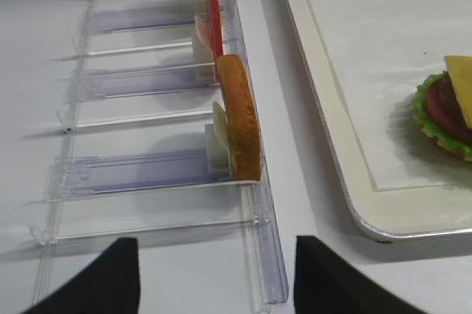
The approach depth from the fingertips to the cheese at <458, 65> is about 23 centimeters.
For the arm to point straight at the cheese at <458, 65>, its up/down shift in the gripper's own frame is 3 centimeters up.
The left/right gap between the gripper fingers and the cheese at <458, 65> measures 20 centimeters right.
